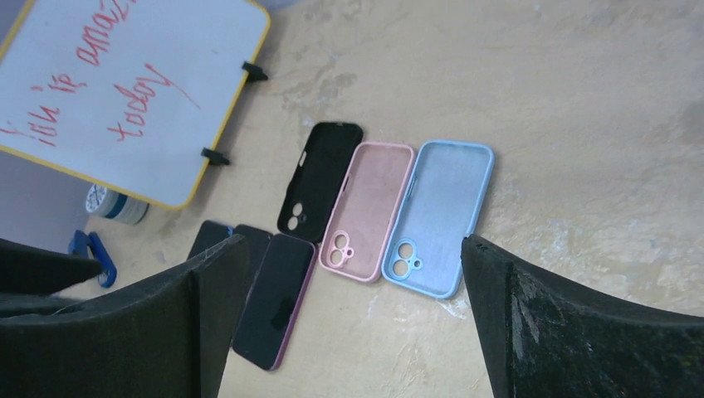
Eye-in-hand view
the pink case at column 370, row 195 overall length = 0.15 metres.
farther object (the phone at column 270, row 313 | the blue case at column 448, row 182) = The phone.
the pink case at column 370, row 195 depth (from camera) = 0.40 metres.
